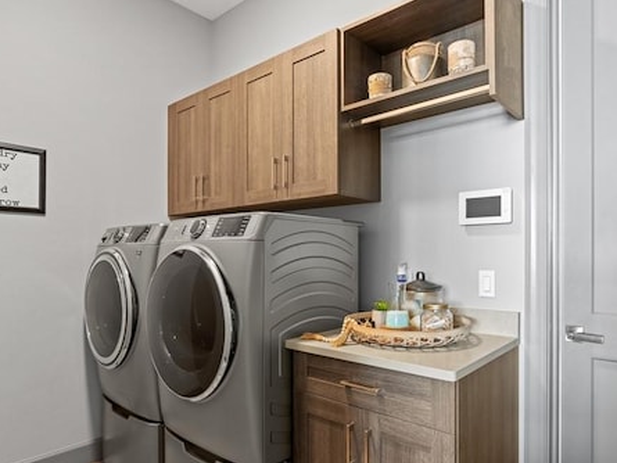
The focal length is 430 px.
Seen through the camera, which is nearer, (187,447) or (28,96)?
(187,447)

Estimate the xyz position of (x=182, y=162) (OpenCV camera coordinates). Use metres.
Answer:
(-0.79, -0.43, 2.81)

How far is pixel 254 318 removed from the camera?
158cm

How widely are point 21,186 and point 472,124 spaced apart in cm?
224

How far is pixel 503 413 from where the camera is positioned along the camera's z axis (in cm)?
148

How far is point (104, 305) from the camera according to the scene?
230cm

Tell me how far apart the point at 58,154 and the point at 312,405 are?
1953 mm

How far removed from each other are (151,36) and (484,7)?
2126mm

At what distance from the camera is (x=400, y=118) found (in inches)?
76.4

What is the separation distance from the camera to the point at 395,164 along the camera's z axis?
2.06 meters

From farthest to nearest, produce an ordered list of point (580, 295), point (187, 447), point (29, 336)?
1. point (29, 336)
2. point (187, 447)
3. point (580, 295)

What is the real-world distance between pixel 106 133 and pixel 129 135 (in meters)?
0.14

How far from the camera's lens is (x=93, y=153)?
8.54 ft

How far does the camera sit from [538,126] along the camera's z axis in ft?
5.32

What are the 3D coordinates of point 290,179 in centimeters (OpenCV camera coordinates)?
(-8, -25, 208)

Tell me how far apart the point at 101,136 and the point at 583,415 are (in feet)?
9.22

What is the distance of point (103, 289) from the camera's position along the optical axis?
231cm

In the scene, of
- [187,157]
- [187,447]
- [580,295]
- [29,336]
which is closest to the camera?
[580,295]

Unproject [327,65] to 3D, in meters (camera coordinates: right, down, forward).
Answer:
(0.09, -0.74, 1.95)

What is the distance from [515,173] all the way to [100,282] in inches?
82.1

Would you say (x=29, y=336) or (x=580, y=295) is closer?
(x=580, y=295)

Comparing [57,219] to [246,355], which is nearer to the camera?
[246,355]

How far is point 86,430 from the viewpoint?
2.51 m
